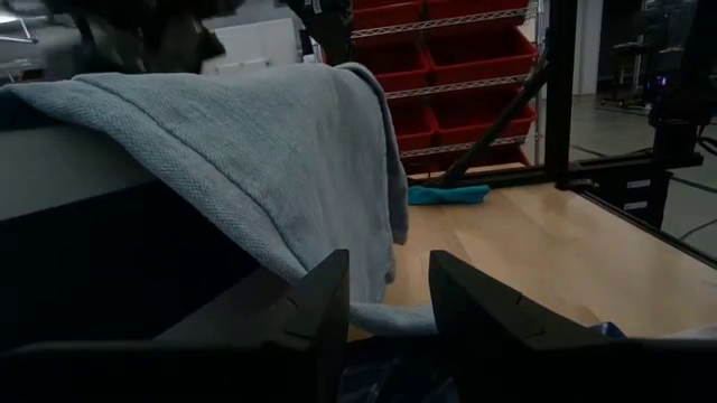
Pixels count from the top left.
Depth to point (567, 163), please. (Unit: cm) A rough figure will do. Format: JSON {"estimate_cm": 74}
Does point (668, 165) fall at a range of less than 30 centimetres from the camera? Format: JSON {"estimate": false}
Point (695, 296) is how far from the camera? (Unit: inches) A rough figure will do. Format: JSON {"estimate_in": 15}
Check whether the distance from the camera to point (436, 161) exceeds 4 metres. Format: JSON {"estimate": false}
